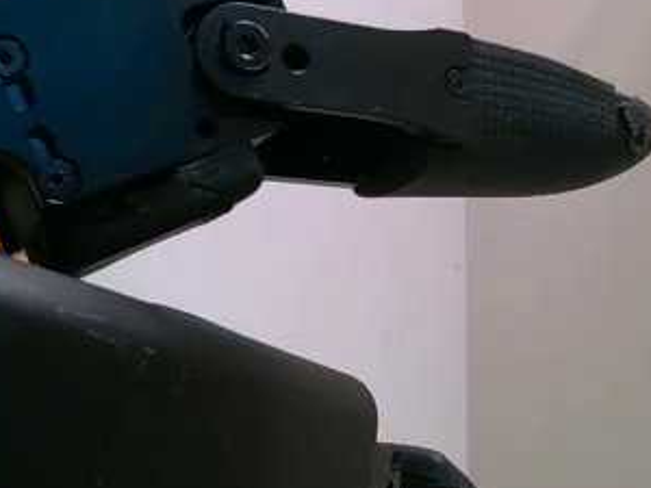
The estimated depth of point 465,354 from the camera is 72.1 cm.
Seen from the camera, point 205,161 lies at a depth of 9.1 cm.
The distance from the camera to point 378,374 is 53.1 cm.
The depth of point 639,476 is 70.5 cm.
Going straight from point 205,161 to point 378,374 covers 45.0 cm.
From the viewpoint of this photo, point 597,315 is 73.6 cm away.
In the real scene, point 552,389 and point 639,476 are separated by 9.3 cm, point to point.
